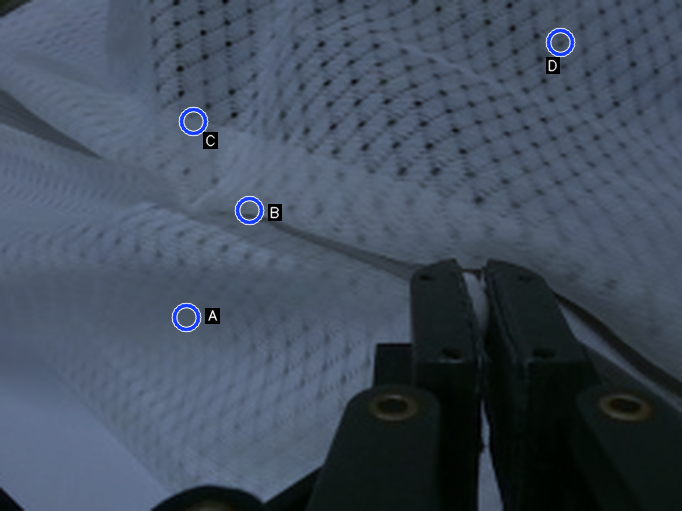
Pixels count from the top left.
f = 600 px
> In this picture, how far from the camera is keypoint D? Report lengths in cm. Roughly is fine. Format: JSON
{"value_cm": 15}
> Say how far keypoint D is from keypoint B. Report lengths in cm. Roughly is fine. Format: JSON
{"value_cm": 9}
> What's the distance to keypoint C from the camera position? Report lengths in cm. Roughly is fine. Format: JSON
{"value_cm": 17}
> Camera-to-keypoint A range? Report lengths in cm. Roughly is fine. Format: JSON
{"value_cm": 17}
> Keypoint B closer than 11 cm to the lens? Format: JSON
{"value": false}
